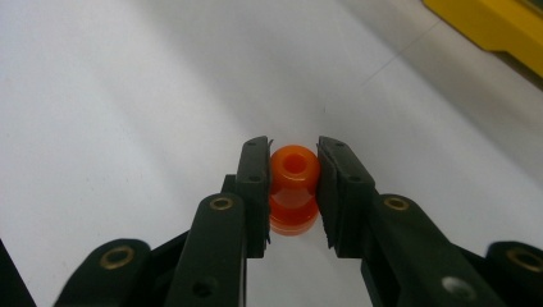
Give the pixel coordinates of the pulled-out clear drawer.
no pulled-out clear drawer in this image

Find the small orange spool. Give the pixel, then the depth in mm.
293,186, 93 millimetres

